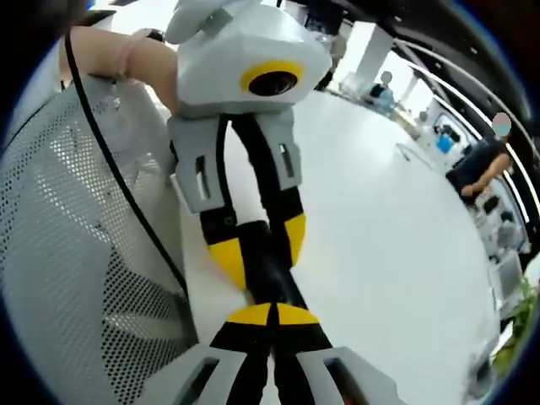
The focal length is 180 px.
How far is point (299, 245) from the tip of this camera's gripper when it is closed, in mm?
39

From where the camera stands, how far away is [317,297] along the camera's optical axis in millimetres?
147

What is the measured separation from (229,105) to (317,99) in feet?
2.00

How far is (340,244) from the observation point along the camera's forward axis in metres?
0.19

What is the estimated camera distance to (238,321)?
7.6cm

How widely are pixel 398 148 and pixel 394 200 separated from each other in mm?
394

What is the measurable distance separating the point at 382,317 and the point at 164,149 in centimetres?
32.0

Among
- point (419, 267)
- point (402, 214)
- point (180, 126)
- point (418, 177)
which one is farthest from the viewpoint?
point (418, 177)

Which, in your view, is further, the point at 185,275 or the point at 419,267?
the point at 419,267

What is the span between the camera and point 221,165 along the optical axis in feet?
0.35

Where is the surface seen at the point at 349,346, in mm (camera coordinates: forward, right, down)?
(123, 73, 121)

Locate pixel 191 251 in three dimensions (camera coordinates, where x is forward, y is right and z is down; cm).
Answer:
(14.3, -7.0, 3.1)

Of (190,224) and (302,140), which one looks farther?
(302,140)

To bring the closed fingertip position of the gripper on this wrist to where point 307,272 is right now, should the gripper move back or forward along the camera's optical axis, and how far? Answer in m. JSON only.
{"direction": "forward", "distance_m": 0.032}

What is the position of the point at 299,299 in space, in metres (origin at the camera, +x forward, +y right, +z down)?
(0.129, 0.022, 0.065)

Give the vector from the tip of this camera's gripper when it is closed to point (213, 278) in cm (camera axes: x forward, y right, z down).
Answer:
(0.9, -5.9, -0.4)

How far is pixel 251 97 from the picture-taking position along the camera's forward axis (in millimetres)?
76

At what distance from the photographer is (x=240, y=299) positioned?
13.2cm

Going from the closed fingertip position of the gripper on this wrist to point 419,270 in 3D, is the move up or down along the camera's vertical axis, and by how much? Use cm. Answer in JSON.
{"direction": "down", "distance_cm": 2.6}

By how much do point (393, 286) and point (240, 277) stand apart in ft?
0.60

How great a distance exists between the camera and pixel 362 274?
170mm

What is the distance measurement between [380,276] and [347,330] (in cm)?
8.0

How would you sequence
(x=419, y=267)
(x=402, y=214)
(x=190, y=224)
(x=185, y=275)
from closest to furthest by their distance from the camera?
1. (x=185, y=275)
2. (x=190, y=224)
3. (x=419, y=267)
4. (x=402, y=214)

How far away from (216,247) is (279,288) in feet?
0.18

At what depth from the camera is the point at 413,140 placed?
0.76 m

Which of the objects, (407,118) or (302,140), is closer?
(302,140)

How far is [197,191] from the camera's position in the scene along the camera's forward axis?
9.9 centimetres
